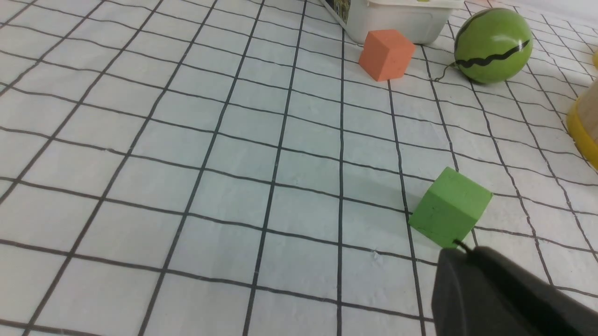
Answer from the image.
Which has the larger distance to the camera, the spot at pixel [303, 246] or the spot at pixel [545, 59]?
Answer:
the spot at pixel [545, 59]
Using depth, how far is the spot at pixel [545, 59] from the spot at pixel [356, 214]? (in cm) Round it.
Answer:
44 cm
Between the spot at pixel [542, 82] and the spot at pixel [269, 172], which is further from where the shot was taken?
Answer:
the spot at pixel [542, 82]
